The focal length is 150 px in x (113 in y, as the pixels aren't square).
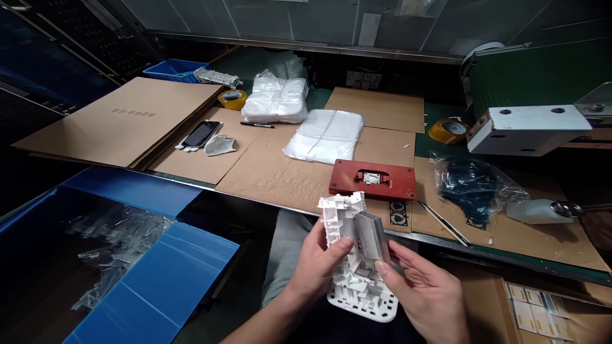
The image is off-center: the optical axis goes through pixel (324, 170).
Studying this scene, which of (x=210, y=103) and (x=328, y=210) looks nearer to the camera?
(x=328, y=210)

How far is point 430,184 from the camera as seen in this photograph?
1.461 ft

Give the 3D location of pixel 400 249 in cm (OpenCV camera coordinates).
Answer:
(9.7, 13.4, 19.7)

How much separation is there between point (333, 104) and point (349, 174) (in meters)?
0.450

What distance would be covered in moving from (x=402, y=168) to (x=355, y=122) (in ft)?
0.991

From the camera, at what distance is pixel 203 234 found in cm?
40.0

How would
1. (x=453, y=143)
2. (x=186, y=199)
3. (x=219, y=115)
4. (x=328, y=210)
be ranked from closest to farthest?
1. (x=328, y=210)
2. (x=186, y=199)
3. (x=453, y=143)
4. (x=219, y=115)

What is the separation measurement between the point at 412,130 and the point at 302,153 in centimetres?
41.2

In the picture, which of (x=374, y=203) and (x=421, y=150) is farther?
(x=421, y=150)

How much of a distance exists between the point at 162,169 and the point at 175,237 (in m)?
0.278

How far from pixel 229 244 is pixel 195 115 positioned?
61.1 centimetres

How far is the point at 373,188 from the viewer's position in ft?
1.240

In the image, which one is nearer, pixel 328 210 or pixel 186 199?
pixel 328 210

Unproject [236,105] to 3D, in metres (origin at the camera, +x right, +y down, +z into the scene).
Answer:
(-0.364, -0.356, 0.622)

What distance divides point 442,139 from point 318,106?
1.614 ft

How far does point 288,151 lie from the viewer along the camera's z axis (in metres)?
0.497

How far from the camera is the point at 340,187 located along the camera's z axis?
377mm

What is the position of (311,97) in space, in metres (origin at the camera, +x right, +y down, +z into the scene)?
(-0.062, -0.433, 0.674)

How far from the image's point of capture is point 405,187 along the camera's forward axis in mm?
374

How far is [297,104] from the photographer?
1.811 feet

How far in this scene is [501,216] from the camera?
0.395 m

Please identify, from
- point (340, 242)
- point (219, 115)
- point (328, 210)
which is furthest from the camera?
point (219, 115)

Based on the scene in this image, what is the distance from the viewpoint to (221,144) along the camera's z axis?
0.505 meters
